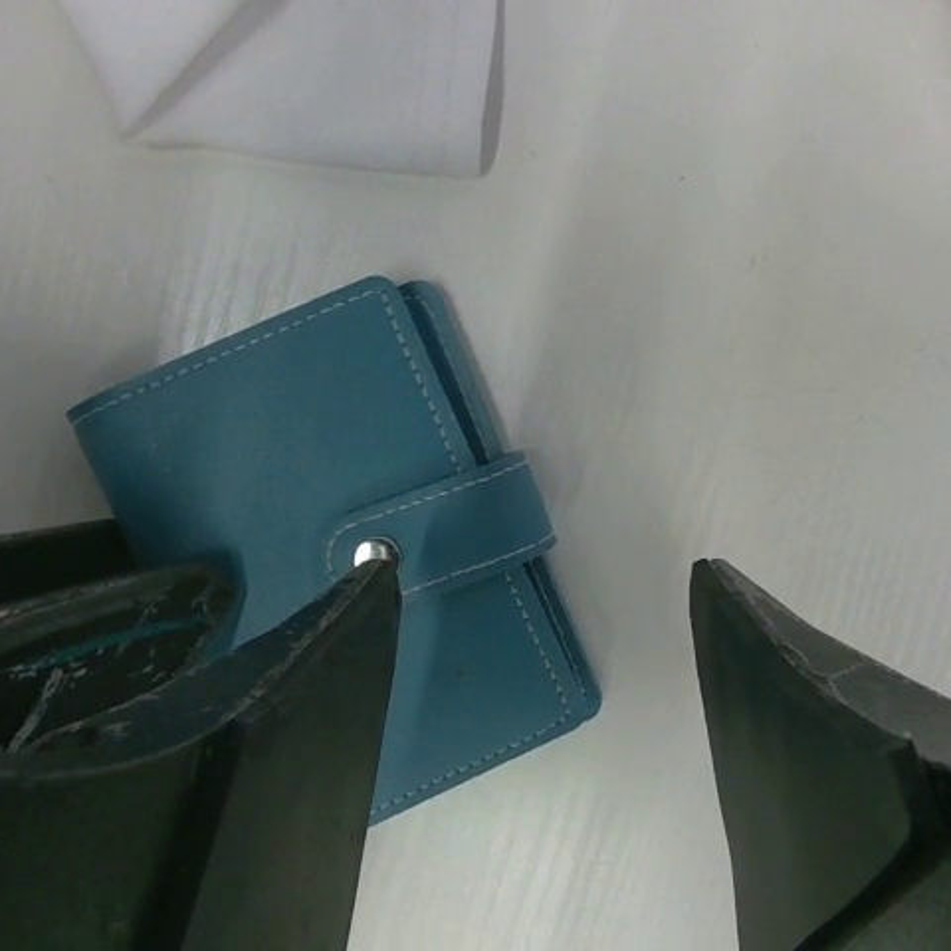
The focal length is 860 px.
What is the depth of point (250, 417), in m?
0.168
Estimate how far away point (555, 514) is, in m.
0.191
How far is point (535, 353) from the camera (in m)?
0.187
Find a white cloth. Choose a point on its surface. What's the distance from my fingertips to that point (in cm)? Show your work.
Where the fingertips would meet: at (541, 575), depth ≈ 15.0 cm
White cloth: at (300, 80), depth ≈ 17.3 cm
Ahead = object depth − fingertip depth = 17.3 − 15.0 = 2.3 cm
Right of the fingertips ≈ -4.9 cm
Down from the fingertips ≈ -9.8 cm
Distance = √(ahead² + right² + down²) = √(2.3² + (-4.9)² + (-9.8)²) = 11.2 cm
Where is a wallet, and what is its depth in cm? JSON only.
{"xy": [300, 444], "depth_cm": 16.9}
